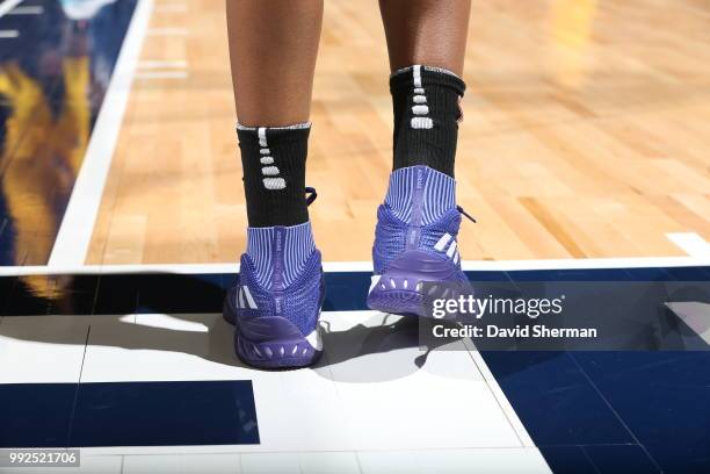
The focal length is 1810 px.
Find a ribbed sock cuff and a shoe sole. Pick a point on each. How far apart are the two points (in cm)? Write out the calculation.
Ribbed sock cuff: pixel (426, 117), depth ≈ 218.5 cm
Shoe sole: pixel (412, 285), depth ≈ 210.9 cm
Difference in the image plane ≈ 20.0 cm
Depth difference = 218.5 - 210.9 = 7.6 cm
Total distance = √(difference in the image plane² + depth difference²) = √(20.0² + 7.6²) = 21.4 cm
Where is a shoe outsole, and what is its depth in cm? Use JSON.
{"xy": [270, 349], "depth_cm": 211.8}
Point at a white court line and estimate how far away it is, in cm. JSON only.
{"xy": [161, 74], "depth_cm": 432.5}
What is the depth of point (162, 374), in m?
2.122
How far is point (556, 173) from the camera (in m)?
3.155
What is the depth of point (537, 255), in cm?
262.4
